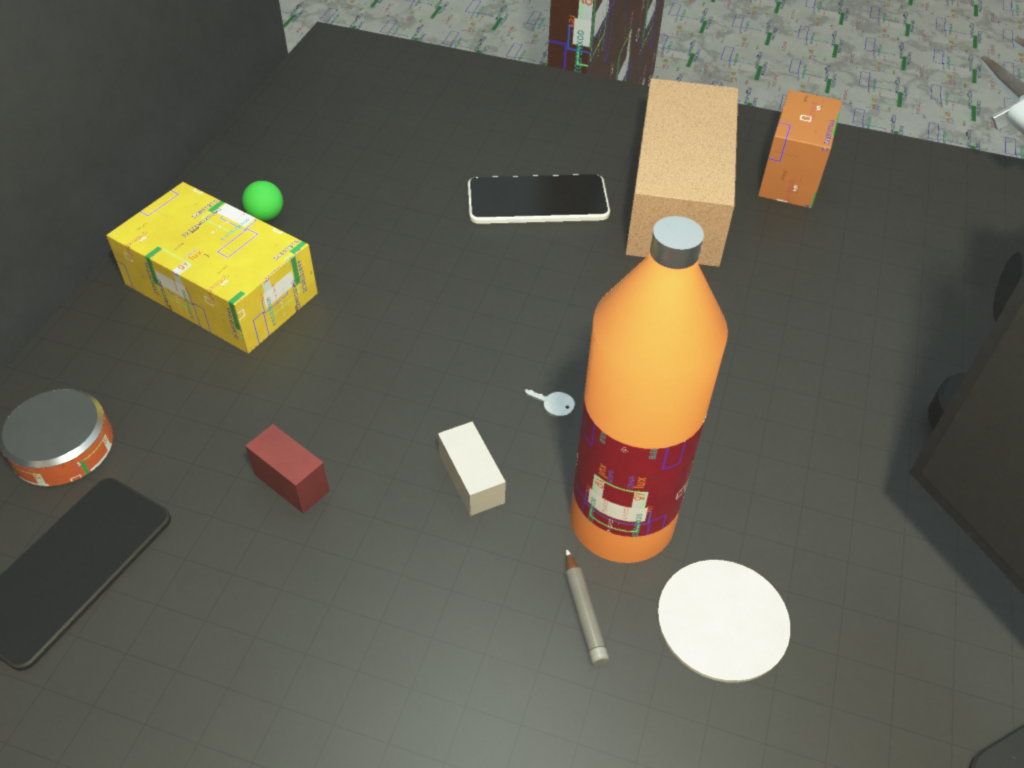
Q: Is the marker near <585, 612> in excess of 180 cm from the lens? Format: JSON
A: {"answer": false}
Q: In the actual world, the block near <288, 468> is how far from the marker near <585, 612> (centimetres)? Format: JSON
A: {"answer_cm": 26.5}
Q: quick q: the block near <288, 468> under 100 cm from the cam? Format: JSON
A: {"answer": true}
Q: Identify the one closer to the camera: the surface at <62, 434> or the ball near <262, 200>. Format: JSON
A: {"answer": "surface at <62, 434>"}
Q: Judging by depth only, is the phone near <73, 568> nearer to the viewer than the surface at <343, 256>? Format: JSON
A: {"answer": true}
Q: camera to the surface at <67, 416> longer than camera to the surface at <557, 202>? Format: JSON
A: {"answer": false}
